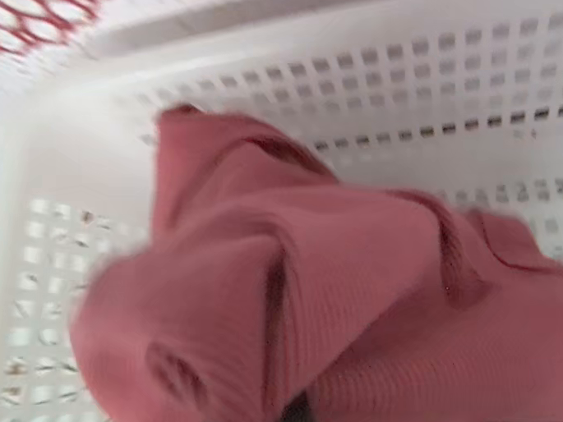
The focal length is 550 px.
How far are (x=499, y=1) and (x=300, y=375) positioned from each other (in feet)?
0.567

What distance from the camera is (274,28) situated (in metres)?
0.225

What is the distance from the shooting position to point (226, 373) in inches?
3.45

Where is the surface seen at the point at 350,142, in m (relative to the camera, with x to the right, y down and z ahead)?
(0.034, -0.034, 0.277)

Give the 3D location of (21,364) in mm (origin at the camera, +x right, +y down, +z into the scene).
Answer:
(-105, 56, 233)

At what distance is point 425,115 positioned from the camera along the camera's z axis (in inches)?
10.19

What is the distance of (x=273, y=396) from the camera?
89mm

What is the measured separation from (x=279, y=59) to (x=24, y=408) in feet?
0.543

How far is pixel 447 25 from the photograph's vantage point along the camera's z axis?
21.3cm

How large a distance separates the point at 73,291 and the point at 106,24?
4.85 inches

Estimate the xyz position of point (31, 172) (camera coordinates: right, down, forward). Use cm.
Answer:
(-11.2, -1.7, 24.3)

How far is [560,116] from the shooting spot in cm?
26.0

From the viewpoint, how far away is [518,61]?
23.0cm

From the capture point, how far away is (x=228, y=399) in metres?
0.085

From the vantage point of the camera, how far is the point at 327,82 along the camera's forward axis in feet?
0.782
